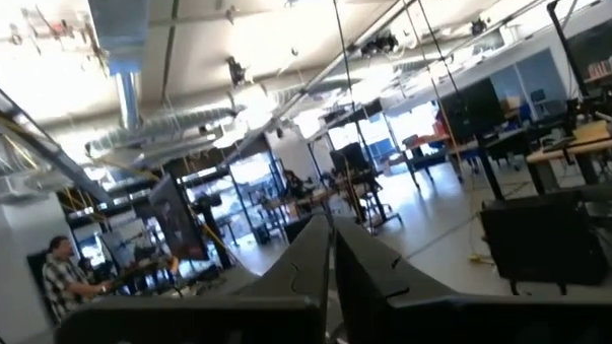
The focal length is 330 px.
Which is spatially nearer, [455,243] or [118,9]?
[118,9]

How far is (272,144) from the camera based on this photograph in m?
5.975

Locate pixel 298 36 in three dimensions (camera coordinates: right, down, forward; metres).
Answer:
(-0.097, -1.805, 4.360)

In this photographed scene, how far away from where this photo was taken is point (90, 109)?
434.2cm

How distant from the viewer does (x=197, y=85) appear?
4.712 metres

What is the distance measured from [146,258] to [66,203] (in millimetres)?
2206

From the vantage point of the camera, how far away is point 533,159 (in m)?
2.450

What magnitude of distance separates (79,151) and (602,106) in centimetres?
567.9

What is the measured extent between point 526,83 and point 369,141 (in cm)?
258.5

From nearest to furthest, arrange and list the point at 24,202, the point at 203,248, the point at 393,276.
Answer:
1. the point at 393,276
2. the point at 203,248
3. the point at 24,202

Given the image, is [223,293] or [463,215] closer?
[223,293]

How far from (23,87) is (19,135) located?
83.3 centimetres

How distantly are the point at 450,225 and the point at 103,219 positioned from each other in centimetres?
520.0

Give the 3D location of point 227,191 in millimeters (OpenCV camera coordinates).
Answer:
(-1382, 340, 5799)

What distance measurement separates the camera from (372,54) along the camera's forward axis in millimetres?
5418

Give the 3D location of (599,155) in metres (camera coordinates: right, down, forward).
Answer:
(2.373, -0.132, 2.674)

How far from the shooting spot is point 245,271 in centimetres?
151.2

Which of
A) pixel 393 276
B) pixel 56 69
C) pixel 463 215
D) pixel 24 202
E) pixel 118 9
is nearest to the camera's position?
pixel 393 276

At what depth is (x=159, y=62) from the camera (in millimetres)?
3864

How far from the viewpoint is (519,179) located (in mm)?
3963

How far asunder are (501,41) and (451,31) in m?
0.798

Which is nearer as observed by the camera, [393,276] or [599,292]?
[393,276]

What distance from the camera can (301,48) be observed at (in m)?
4.764
